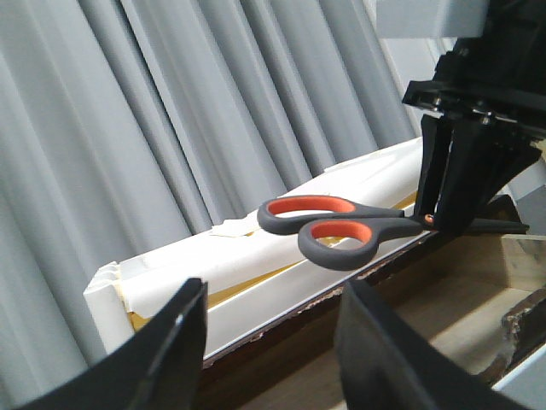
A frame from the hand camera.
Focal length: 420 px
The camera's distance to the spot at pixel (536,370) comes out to 8.2 inches.
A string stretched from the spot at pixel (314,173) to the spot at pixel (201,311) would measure 33.8 inches.
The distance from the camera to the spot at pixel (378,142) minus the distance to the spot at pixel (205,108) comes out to 7.9 inches.
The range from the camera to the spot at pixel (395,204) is 13.4 inches.
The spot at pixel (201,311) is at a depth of 4.1 inches.
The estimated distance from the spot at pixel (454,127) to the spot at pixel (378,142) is 32.0 inches.
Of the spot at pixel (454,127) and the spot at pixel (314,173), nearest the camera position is the spot at pixel (454,127).
